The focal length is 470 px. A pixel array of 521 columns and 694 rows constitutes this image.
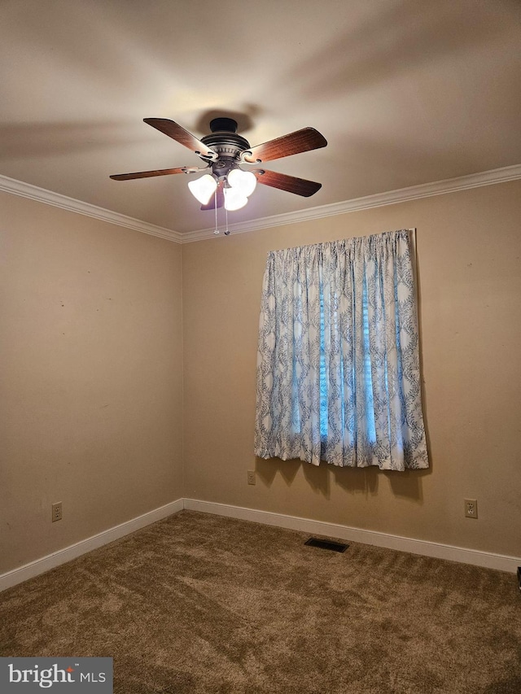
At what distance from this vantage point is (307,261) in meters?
3.69

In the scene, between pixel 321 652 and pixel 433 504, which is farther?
pixel 433 504

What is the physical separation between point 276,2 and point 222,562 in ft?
10.1

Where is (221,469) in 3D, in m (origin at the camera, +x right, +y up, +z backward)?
(-0.35, -1.07, -4.17)

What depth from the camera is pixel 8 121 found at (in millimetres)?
2223

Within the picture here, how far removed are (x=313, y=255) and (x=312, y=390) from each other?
1041mm

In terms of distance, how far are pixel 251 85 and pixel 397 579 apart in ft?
9.27

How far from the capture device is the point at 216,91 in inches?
80.0

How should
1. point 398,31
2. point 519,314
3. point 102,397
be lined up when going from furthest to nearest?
point 102,397 → point 519,314 → point 398,31

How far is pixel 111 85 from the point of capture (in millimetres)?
1970

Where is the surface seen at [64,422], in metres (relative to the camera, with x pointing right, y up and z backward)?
(-1.37, -0.53, -3.33)

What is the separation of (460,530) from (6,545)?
2913 millimetres

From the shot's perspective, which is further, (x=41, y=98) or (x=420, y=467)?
(x=420, y=467)

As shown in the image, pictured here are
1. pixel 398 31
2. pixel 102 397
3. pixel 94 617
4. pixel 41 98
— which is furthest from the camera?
pixel 102 397

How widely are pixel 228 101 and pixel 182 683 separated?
2521 millimetres

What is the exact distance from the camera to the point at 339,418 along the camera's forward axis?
347 cm

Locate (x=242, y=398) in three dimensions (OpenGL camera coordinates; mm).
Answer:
(-150, -440, -4062)

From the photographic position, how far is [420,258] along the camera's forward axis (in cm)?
330

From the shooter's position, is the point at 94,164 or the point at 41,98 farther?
the point at 94,164

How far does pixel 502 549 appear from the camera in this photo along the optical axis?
3.02 metres

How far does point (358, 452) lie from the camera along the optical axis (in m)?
3.38

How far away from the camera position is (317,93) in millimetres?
2066

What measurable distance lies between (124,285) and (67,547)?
1.98m
